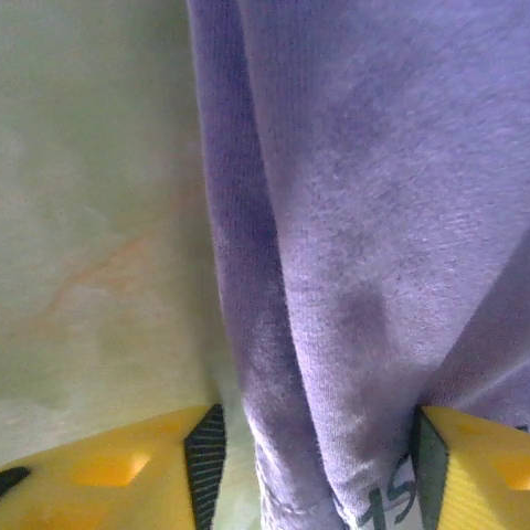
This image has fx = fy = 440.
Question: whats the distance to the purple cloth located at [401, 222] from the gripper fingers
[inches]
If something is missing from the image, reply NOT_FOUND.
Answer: 1.7

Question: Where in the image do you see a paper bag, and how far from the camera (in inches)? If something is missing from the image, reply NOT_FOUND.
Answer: NOT_FOUND

